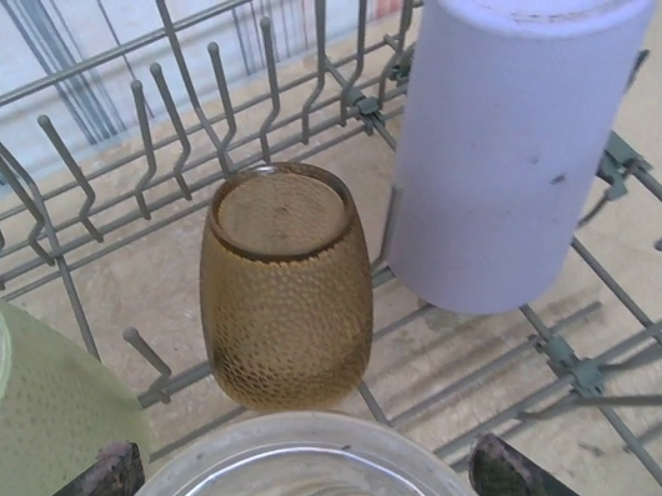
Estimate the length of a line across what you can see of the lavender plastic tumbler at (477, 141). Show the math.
True size ≈ 6.7 cm
Opposite edges: (403, 127), (598, 164)
Size in the image = √((598 − 403)² + (164 − 127)²) = 198 px
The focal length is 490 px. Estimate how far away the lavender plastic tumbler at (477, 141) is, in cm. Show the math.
Distance = focal length × true size ÷ size in the image = 490 × 6.7 ÷ 198 = 16.6 cm
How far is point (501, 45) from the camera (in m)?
0.127
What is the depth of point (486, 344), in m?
0.267
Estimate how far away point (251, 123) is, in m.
0.352
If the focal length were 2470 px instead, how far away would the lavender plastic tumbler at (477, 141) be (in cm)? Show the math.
Distance = focal length × true size ÷ size in the image = 2470 × 6.7 ÷ 198 = 83.6 cm
